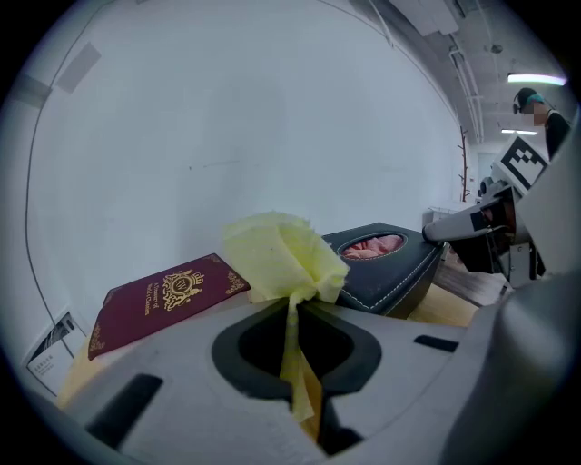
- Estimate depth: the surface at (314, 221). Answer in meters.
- Estimated at 0.443m.
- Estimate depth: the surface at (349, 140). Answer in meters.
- Estimated at 0.423m.
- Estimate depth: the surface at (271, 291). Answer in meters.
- Estimated at 0.101m.
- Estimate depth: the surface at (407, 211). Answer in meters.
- Estimated at 0.634m.
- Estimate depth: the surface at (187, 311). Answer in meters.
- Estimated at 0.122m.
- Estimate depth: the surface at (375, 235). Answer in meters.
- Estimated at 0.167m.
